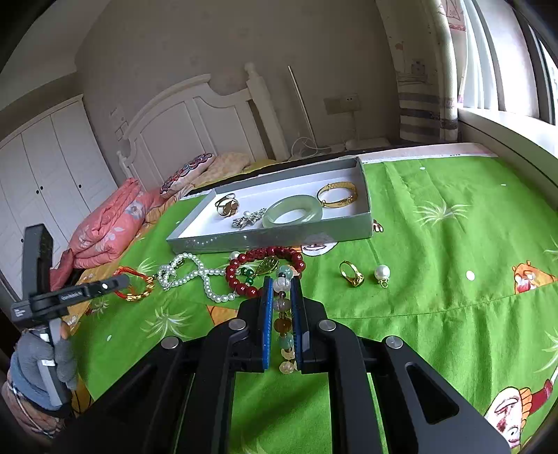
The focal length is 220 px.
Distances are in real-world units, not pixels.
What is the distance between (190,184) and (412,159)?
0.945m

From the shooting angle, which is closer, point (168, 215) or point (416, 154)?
point (416, 154)

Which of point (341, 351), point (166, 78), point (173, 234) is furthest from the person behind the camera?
point (166, 78)

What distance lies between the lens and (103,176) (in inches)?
65.33

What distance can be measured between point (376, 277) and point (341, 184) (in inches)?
7.06

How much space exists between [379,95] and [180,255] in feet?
3.461

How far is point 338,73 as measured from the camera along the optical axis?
79.6 centimetres

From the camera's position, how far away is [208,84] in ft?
3.223

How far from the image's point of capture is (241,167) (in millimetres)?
1100

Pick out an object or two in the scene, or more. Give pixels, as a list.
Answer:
- multicolour bead bracelet (283,307)

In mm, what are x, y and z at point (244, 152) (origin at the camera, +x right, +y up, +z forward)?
(-207, 455, 1174)

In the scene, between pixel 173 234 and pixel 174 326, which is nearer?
pixel 174 326

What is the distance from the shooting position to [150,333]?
0.192m

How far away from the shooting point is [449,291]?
12.5 cm

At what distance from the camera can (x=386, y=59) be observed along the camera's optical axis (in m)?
0.668

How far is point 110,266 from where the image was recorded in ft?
2.717

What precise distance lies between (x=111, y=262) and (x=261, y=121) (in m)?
1.101

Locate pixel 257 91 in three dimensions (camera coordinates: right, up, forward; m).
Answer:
(-0.120, 0.704, 0.917)
